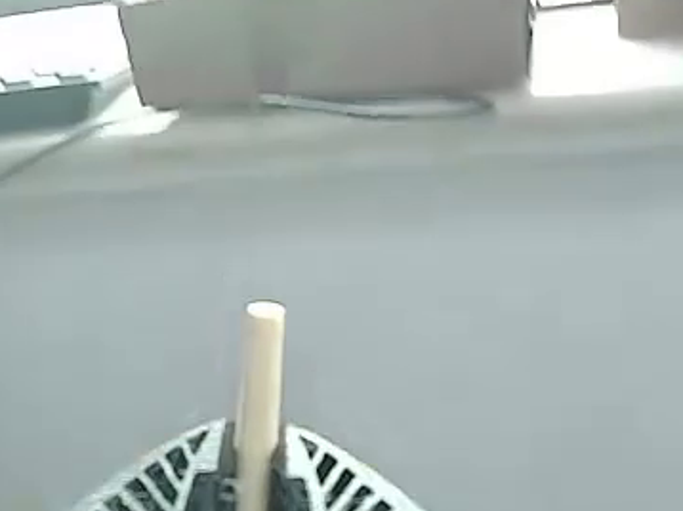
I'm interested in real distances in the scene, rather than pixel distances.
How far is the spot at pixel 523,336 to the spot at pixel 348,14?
about 19 cm

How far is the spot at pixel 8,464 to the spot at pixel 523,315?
about 34 cm

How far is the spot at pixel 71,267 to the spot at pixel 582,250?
about 27 cm

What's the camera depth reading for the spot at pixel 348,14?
about 36 cm

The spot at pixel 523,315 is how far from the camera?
about 44 cm

